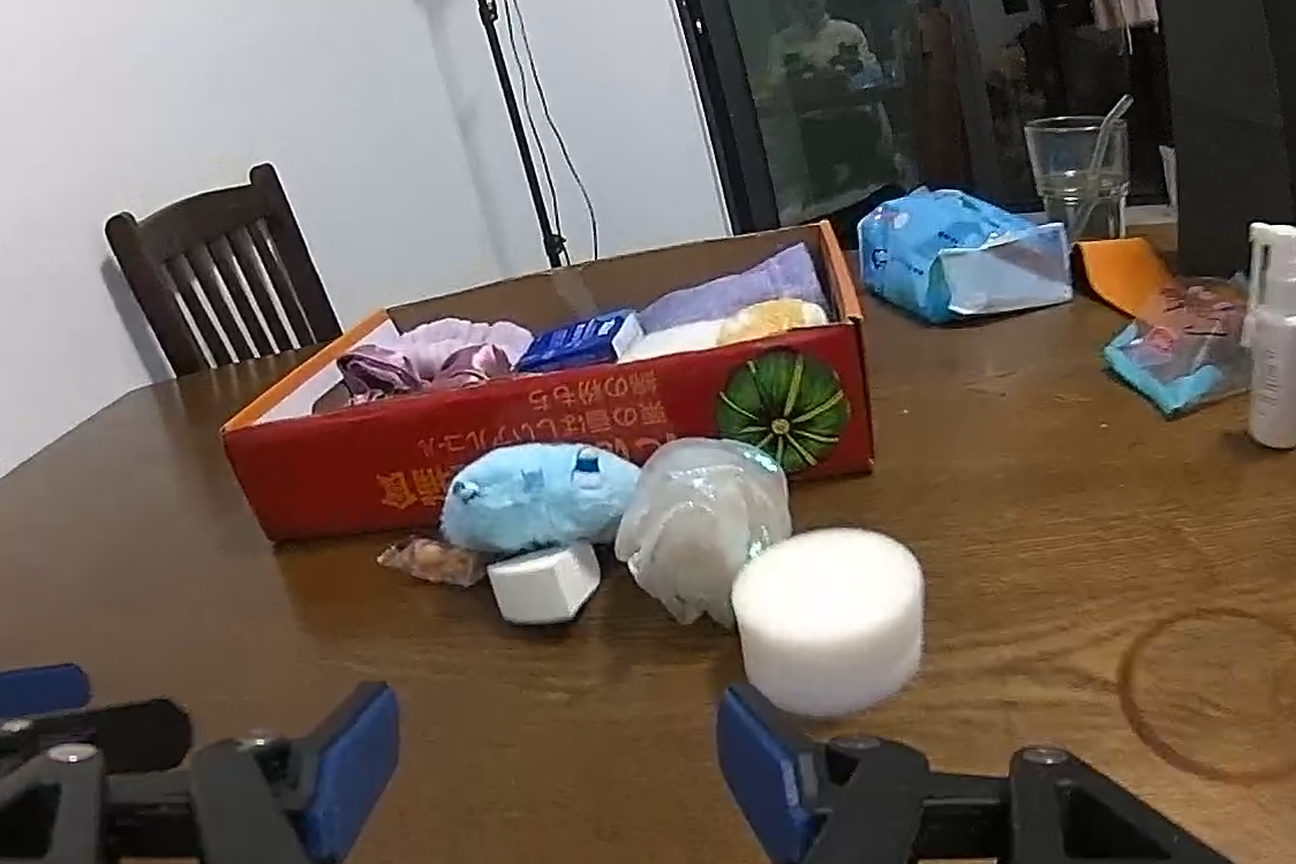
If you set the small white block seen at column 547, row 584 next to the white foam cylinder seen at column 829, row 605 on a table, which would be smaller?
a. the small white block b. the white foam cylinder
a
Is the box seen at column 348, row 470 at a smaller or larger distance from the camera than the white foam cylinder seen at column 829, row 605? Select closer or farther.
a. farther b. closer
a
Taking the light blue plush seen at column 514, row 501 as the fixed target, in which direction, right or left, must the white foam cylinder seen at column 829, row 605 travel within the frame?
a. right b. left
b
